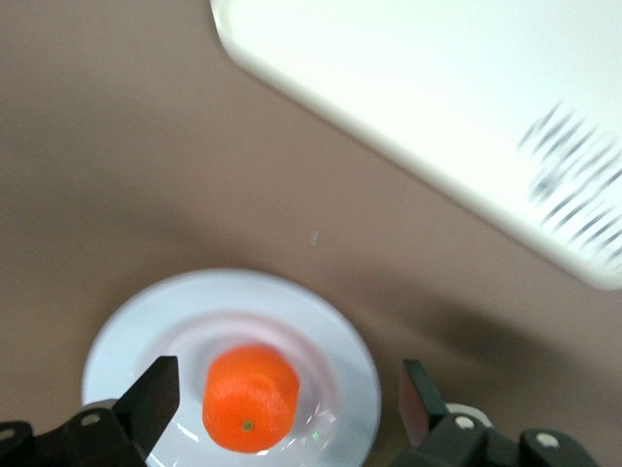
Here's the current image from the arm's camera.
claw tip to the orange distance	107 millimetres
